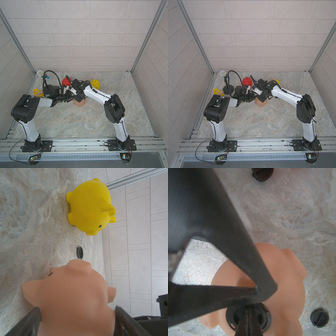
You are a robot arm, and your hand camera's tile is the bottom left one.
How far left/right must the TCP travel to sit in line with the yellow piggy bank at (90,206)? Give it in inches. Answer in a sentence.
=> The left/right displacement of the yellow piggy bank at (90,206) relative to the tool tip is 1.1 inches right.
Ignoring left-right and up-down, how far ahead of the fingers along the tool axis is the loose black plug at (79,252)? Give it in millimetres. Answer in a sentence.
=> Along the tool axis, the loose black plug at (79,252) sits beyond the tool tip by 196 millimetres.
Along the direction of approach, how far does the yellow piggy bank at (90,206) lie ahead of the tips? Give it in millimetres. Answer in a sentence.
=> Along where the gripper points, the separation between its tips and the yellow piggy bank at (90,206) is 170 millimetres.
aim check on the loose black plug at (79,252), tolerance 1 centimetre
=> no
